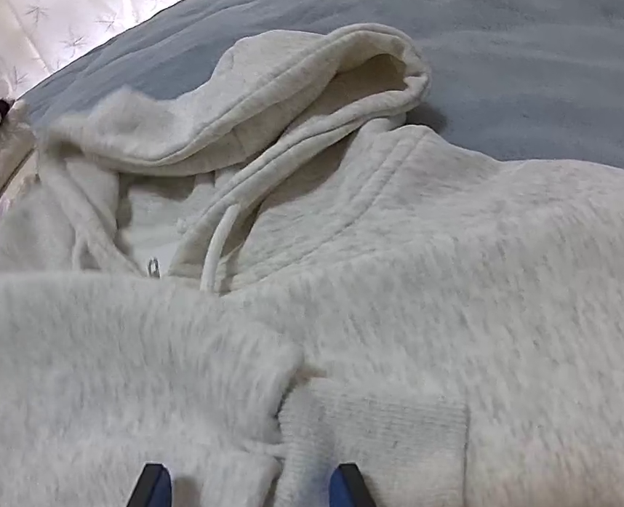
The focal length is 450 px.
Compute the depth of the spot at 409,426 in camera coordinates. Answer in centimetres. No need to be exact. Leave out the unit.

13

Quick one: depth of the spot at 171,49? Answer in centimetres. No need to be exact. Leave out the unit.

56

Identify the one closer to the camera: the spot at 375,103 or the spot at 220,169.

spot at 375,103

